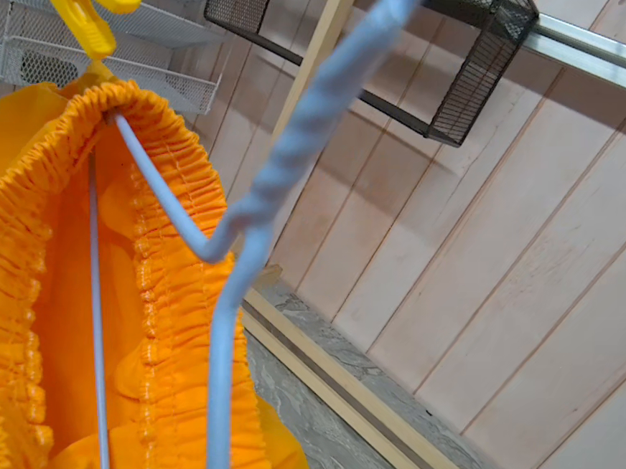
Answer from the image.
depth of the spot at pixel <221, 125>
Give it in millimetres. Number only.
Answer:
799
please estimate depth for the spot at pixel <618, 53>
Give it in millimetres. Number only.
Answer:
521
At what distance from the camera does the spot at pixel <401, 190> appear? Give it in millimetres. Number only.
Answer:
659
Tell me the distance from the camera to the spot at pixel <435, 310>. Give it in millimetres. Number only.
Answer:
639
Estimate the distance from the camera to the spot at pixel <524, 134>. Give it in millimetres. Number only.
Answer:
593
